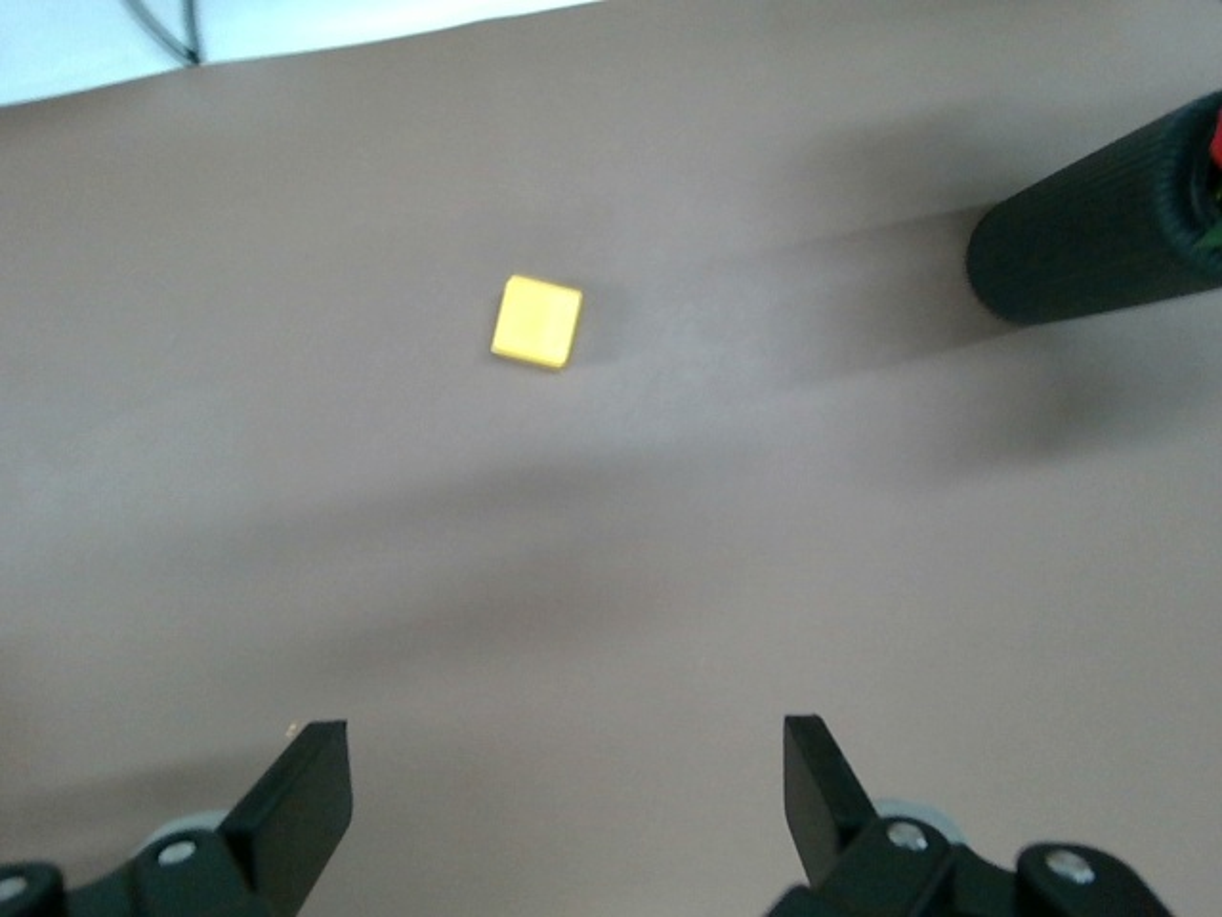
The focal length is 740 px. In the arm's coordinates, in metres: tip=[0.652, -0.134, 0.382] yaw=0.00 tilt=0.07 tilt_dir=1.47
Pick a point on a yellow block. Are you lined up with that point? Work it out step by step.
Yellow block: at (537, 323)
Going straight down, the gripper lands at: (593, 518)
Offset right in the picture ≈ -0.035 m
Offset up in the picture ≈ 0.137 m
Picture right, in the arm's axes = (cos(yaw), sin(yaw)) = (cos(0.00), sin(0.00)) = (1.000, 0.000)
Picture up, in the arm's axes = (-sin(yaw), cos(yaw)) = (0.000, 1.000)
Move = offset right * picture right + offset up * picture up = -0.035 * (1.000, 0.000) + 0.137 * (0.000, 1.000) = (-0.035, 0.137) m
Goal = tip + move = (0.652, -0.134) + (-0.035, 0.137) = (0.617, 0.003) m
Distance to move = sqrt((-0.035)^2 + 0.137^2) = 0.141 m
Lined up (within 0.02 m)? 0.141 >= 0.02, so no
